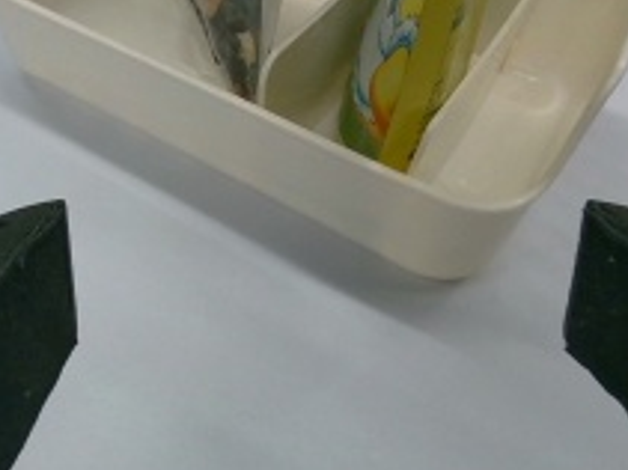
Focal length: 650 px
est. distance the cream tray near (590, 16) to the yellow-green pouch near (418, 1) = 112 millimeters
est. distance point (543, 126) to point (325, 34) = 108 millimeters
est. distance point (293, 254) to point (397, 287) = 36 millimeters
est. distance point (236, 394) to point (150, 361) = 28 millimeters
